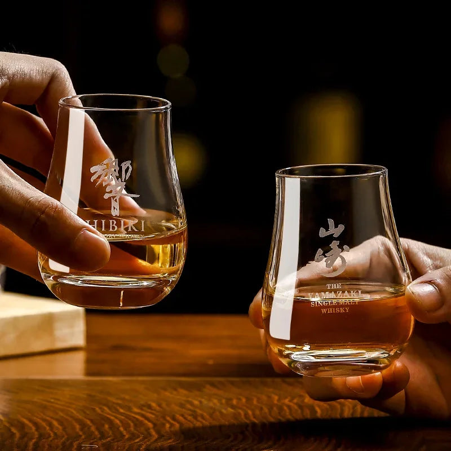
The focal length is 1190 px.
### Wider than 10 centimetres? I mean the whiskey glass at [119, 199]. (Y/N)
N

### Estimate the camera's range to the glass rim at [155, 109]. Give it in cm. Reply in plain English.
About 51.5 centimetres.

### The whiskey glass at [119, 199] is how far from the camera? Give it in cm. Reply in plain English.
Roughly 50.0 centimetres.

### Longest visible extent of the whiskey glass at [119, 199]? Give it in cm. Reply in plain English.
I make the whiskey glass at [119, 199] about 9.1 centimetres.

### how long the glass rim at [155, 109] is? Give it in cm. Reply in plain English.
4.9 centimetres end to end.

